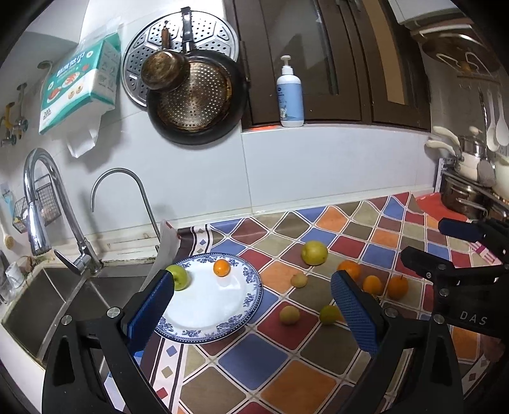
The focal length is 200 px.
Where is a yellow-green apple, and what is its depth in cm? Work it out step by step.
Pixel: (314, 253)
Endpoints: (314, 240), (314, 266)
Span in pixels = 266 - 240 = 26 px
True span ~ 4.9 cm
Depth = focal length * true span / span in pixels = 200 * 4.9 / 26 = 37.7 cm
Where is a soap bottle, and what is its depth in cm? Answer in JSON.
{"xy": [289, 95], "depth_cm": 39.2}
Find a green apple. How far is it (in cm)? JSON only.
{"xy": [179, 277], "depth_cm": 32.8}
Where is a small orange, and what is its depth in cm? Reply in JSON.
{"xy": [221, 267], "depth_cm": 35.8}
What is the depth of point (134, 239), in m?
0.499
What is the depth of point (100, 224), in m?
0.483
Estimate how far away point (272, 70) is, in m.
0.411
